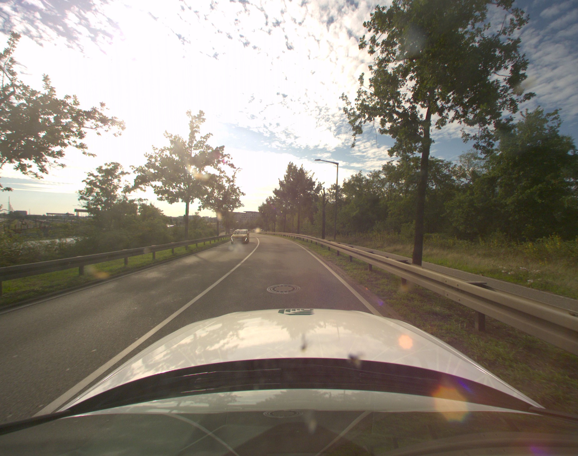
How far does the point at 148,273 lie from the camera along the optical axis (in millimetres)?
7737

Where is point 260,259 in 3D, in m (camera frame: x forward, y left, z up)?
(10.91, 1.63, -1.61)

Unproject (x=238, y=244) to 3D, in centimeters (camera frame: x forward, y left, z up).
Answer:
(2173, 552, -177)

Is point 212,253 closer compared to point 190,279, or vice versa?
point 190,279

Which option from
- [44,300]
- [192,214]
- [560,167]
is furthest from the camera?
[192,214]

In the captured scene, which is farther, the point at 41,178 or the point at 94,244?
the point at 94,244

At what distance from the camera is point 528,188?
47.0 ft

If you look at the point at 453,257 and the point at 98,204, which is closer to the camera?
the point at 453,257

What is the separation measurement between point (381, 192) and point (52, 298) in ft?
113

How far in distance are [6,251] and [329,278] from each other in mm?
11688

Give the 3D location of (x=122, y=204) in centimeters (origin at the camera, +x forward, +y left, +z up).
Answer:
(1718, 1358, 173)

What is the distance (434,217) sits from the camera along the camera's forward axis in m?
29.8

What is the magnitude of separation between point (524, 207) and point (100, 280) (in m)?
22.6

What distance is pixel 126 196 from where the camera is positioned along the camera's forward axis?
17.1 metres

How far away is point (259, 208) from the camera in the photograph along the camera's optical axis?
6402cm

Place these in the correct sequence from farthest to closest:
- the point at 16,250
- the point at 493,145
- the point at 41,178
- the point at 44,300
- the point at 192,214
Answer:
the point at 192,214
the point at 16,250
the point at 41,178
the point at 44,300
the point at 493,145

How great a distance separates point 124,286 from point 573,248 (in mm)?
16096

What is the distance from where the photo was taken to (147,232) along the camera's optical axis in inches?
676

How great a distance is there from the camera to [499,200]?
53.6ft

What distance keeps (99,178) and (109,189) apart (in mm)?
978

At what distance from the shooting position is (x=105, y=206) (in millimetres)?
16649

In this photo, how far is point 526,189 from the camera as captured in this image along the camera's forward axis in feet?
47.2

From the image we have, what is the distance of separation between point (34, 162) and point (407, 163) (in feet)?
34.6
